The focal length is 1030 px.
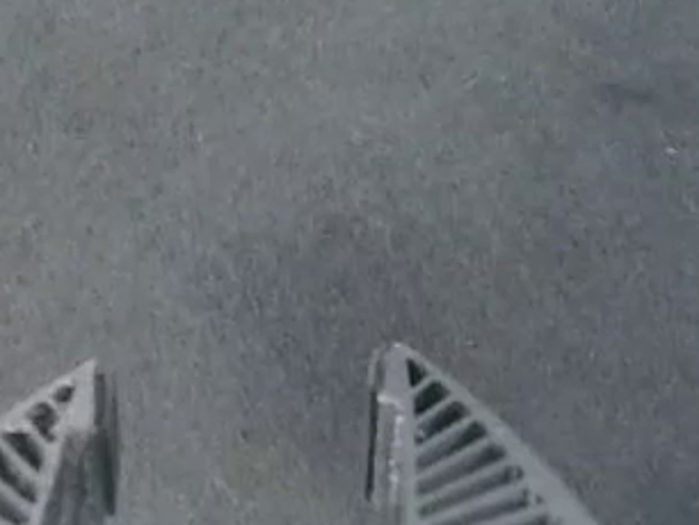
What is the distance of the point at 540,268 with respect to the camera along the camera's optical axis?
0.20 m

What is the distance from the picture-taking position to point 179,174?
0.20m

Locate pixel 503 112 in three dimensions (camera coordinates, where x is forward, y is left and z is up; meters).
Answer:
(0.208, -0.030, 0.029)

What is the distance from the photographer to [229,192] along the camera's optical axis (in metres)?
0.20

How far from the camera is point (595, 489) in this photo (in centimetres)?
18.4

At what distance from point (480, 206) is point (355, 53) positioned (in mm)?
41

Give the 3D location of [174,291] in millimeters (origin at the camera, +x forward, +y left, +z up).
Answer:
(194, 33, -5)

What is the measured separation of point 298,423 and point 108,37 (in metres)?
0.09

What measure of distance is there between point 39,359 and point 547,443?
93 mm

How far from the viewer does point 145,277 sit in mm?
195

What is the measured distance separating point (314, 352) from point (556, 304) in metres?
0.04

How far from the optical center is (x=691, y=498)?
18.3 centimetres

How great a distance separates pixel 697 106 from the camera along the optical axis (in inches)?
8.18

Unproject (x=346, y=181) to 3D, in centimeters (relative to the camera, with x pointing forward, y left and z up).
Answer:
(20.2, 0.1, 1.6)

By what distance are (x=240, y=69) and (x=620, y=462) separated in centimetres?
10.3

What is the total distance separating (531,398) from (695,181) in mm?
52

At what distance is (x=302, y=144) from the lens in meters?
0.20

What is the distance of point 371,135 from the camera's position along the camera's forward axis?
0.676 ft
